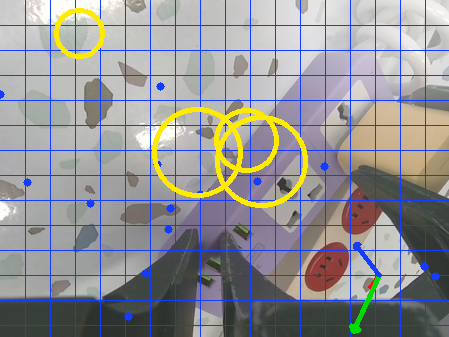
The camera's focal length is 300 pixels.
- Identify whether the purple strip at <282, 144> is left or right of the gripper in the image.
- right
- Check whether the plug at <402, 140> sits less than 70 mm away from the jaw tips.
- nope
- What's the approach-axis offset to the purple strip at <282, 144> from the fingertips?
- 35 mm
